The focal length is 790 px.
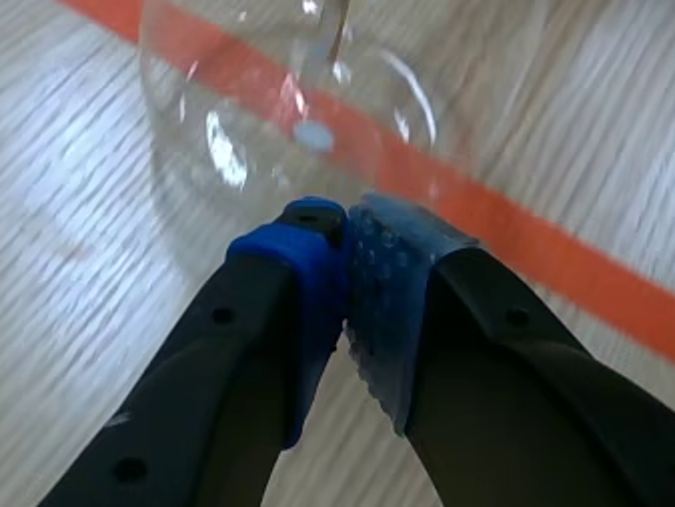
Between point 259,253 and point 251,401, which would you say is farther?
point 259,253

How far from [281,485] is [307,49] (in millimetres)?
130

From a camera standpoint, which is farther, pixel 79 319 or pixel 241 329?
pixel 79 319

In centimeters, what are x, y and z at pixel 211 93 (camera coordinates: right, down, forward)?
(-3.7, -4.7, 22.6)

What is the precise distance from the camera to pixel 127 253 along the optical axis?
19.8cm

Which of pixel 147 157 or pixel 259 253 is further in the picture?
pixel 147 157

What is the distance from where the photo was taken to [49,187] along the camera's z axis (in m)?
0.203

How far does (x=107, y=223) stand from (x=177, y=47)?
63 millimetres

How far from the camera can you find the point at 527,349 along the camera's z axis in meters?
0.087

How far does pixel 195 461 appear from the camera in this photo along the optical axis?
0.230ft

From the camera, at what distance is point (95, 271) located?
0.194 m

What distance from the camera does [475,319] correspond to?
0.308ft

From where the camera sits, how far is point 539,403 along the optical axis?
83 mm

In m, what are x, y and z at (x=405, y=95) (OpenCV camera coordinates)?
(0.020, -0.048, 0.239)

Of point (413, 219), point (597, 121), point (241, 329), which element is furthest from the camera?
point (597, 121)

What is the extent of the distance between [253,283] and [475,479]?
36 millimetres

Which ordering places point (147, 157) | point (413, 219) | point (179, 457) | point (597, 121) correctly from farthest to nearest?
point (597, 121) > point (147, 157) > point (413, 219) > point (179, 457)

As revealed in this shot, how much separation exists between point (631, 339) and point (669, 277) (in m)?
0.025

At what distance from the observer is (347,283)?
0.417 ft

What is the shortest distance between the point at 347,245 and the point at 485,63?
147 mm

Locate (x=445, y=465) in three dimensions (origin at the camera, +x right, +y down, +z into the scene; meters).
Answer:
(0.014, 0.028, 0.107)

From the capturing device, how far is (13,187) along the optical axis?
20.1 cm

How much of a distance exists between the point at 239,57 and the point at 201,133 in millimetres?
31
